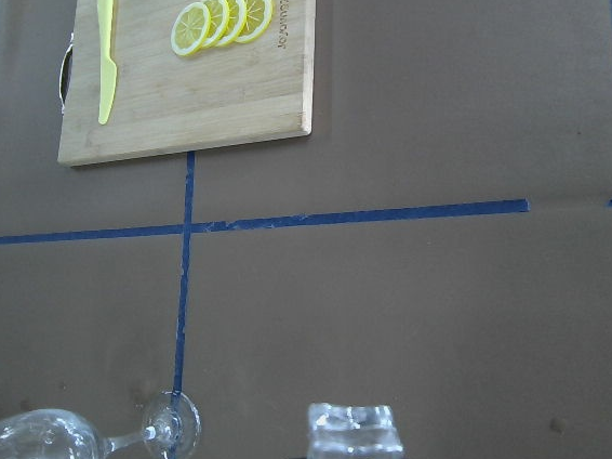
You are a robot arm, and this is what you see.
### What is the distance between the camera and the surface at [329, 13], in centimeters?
It's about 48.4 cm away.

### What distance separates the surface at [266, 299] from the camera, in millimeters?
466 mm, roughly.

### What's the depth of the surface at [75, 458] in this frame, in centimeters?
It's 35.2 cm away.

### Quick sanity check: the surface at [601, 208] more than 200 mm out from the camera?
Yep.

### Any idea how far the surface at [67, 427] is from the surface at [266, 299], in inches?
The distance is about 7.4 in.

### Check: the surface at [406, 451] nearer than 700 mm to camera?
Yep.

